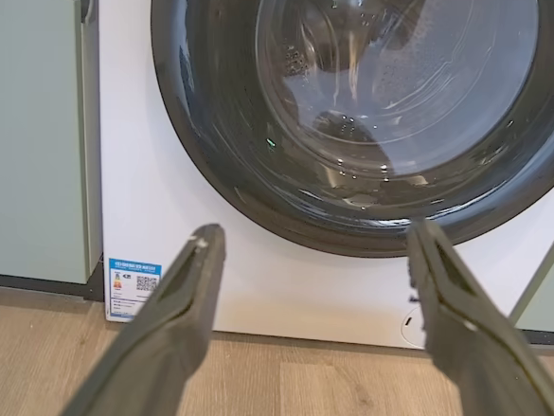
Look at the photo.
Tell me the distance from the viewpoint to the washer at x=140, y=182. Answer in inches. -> 22.3 in
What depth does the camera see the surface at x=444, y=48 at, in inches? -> 19.1 in
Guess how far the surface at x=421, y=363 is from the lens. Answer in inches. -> 30.1 in
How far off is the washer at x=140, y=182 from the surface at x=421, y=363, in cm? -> 53.0 cm
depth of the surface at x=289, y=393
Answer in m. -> 0.685 m
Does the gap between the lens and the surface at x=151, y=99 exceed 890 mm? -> No
